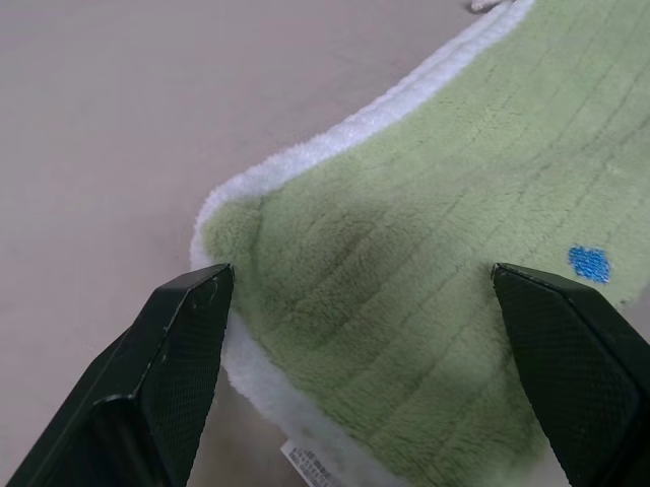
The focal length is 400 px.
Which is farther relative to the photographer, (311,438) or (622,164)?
(622,164)

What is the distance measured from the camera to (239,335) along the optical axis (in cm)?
9.7

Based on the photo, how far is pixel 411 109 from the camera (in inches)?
5.50

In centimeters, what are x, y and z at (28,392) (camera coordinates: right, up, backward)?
(-8.2, -4.1, -10.9)

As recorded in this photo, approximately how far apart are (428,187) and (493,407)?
60 mm

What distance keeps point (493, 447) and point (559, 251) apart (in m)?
0.055

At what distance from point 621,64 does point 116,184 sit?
0.647 ft

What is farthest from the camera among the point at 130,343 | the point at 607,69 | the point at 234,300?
the point at 607,69

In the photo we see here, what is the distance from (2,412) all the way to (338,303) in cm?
9.6

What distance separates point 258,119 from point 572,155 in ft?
0.377

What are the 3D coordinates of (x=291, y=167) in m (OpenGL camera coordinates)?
(-0.010, 0.023, -0.120)

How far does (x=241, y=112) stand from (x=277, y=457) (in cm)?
13.4

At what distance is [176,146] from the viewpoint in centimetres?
16.0

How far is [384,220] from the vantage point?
107 millimetres

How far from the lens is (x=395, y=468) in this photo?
8.1 centimetres

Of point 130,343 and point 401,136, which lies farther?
point 401,136

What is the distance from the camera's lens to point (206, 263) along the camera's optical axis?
0.351ft

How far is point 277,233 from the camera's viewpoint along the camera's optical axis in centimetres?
10.7

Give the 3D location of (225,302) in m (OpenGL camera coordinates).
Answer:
(-0.023, -0.013, -0.093)

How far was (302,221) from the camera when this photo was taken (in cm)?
10.8

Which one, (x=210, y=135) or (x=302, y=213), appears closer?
(x=302, y=213)

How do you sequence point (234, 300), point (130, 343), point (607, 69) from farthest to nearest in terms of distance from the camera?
point (607, 69) → point (234, 300) → point (130, 343)

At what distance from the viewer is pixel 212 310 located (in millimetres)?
85
